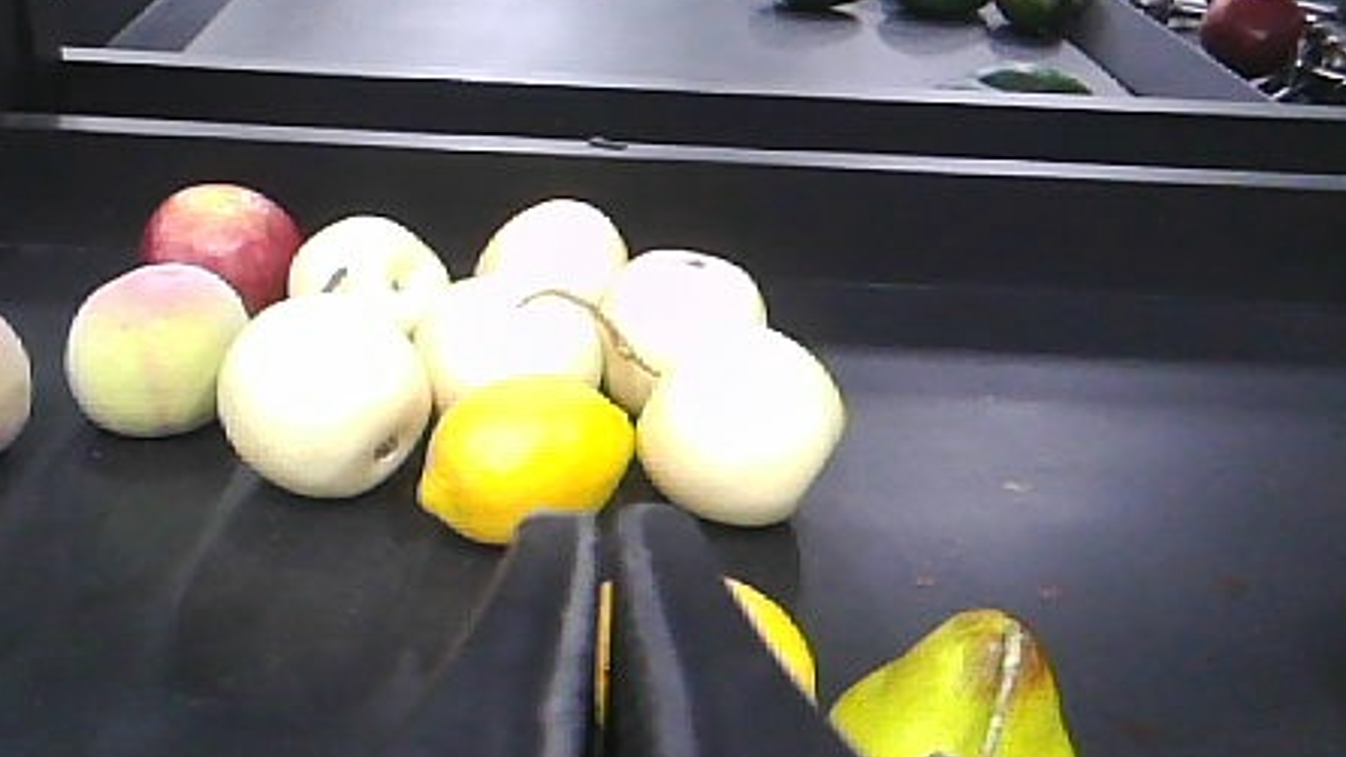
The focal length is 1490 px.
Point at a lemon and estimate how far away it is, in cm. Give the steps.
Location: (532, 444)
Opposite edges: (419, 494), (622, 417)
Size in pixels = √((622 − 419)² + (494 − 417)²) = 217 px
Real size ≈ 8.6 cm
Distance = focal length × real size ÷ size in pixels = 1490 × 8.6 ÷ 217 = 59.1 cm
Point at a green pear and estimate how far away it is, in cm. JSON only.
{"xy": [976, 689], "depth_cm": 41.8}
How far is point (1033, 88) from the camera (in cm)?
104.2
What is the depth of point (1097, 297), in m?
0.843
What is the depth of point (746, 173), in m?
0.817
